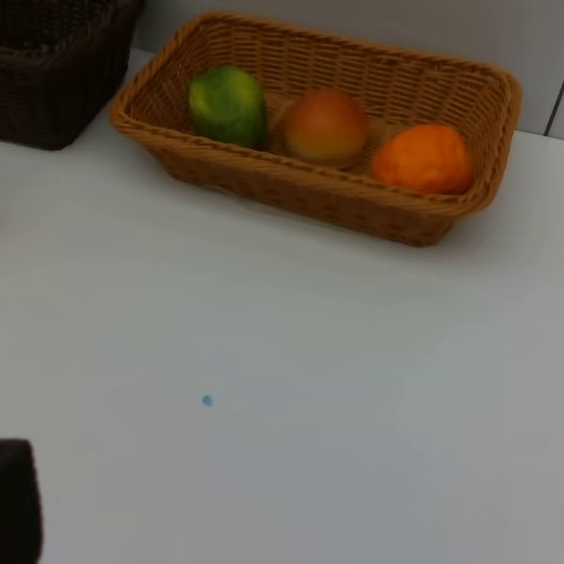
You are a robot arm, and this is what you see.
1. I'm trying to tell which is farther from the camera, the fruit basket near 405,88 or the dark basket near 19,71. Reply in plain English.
Comparing how far the fruit basket near 405,88 and the dark basket near 19,71 are from the camera, the farther is the fruit basket.
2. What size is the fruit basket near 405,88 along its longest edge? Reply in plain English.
From one end to the other, the fruit basket near 405,88 is roughly 0.280 m.
